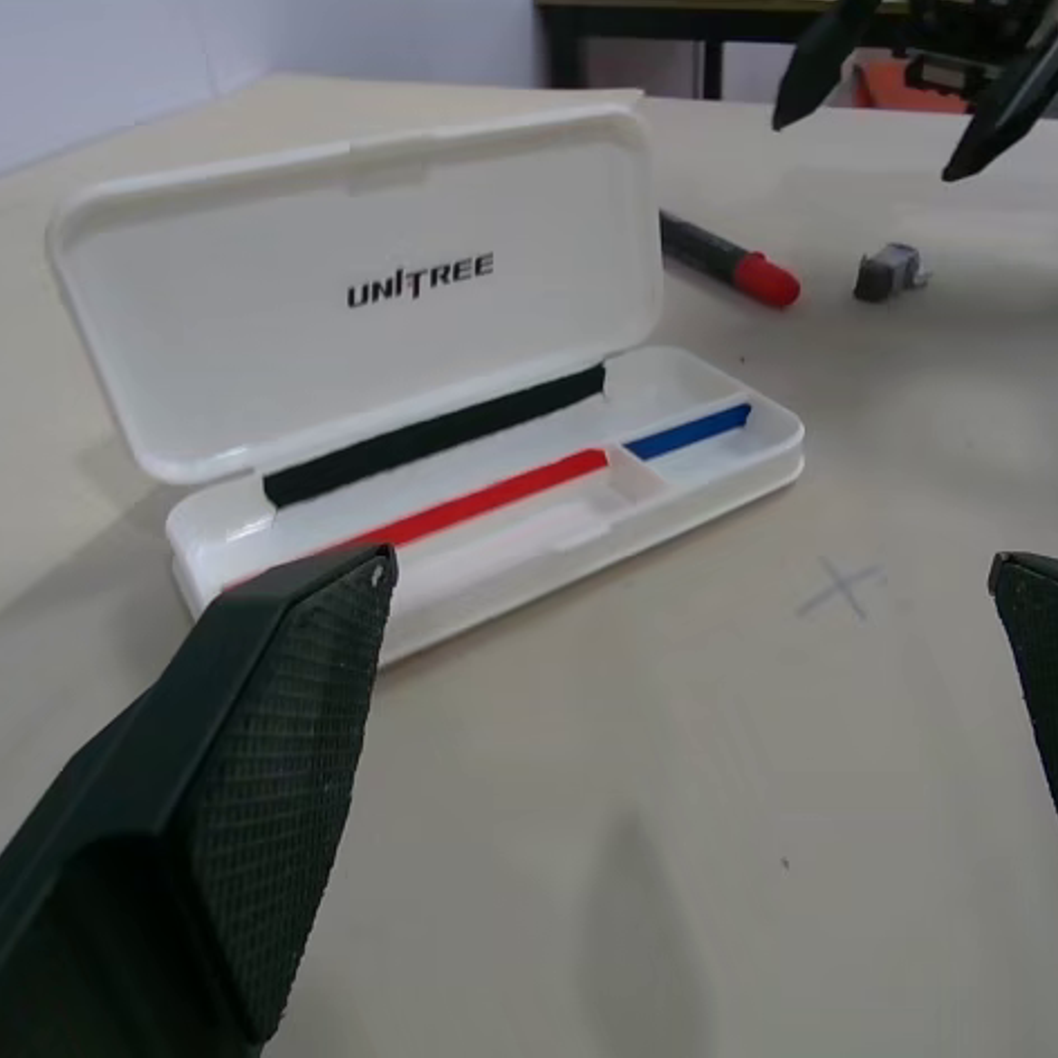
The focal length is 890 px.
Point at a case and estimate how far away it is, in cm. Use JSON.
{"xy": [429, 301], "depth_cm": 26.7}
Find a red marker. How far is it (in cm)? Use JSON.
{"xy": [698, 249], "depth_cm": 43.3}
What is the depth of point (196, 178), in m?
0.210
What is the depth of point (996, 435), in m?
0.314
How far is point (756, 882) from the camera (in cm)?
17.8
